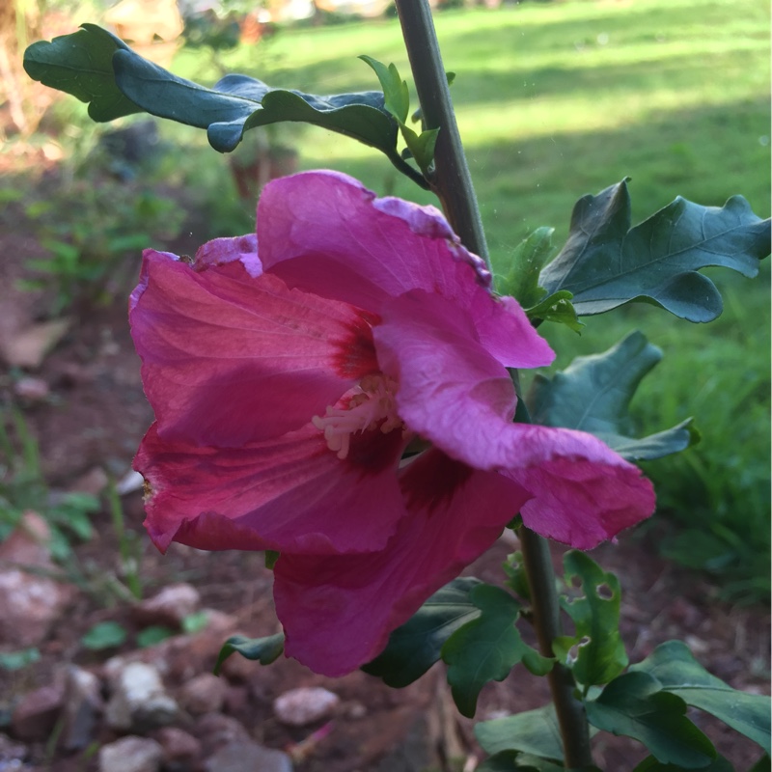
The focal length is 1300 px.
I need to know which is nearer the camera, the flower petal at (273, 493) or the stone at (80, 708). The flower petal.
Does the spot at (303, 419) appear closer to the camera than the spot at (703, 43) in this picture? Yes.
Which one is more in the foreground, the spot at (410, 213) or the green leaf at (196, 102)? The spot at (410, 213).
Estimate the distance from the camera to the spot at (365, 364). Approximately 25 cm.
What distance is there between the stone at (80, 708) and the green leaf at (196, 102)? Approximately 30 cm.
